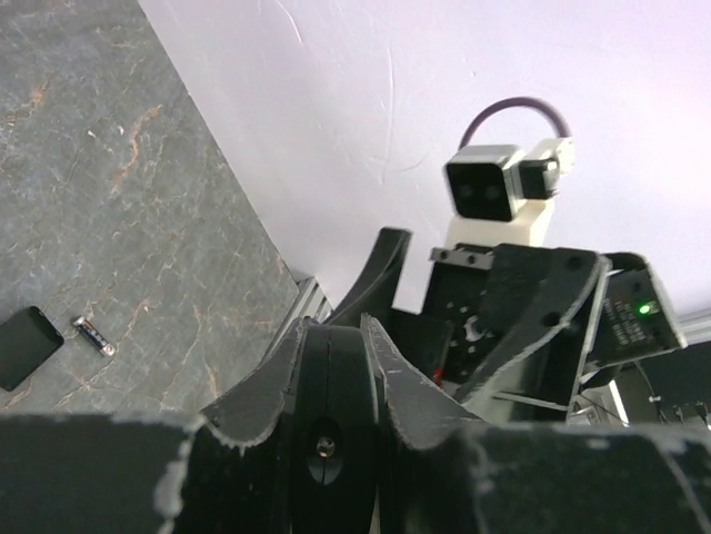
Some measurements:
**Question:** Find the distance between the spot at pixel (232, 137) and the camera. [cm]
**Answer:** 74.4 cm

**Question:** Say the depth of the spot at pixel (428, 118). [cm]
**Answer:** 70.0 cm

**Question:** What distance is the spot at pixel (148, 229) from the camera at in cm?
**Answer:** 50.5 cm

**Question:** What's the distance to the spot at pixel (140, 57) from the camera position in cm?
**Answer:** 59.7 cm

